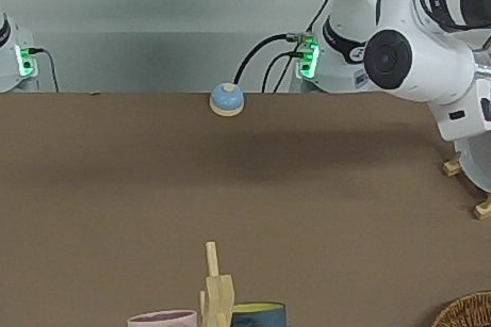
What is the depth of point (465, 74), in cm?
83.5
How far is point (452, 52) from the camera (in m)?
0.810
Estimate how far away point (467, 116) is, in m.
0.871
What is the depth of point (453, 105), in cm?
88.0
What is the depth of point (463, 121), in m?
0.876
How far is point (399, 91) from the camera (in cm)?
80.8
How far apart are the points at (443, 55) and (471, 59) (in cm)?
6.8
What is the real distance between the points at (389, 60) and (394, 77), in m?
0.022
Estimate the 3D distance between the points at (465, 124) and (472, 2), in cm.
18.4
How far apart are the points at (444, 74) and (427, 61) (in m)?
0.039
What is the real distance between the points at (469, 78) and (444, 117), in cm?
7.0
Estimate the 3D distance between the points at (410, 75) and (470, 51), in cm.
12.1
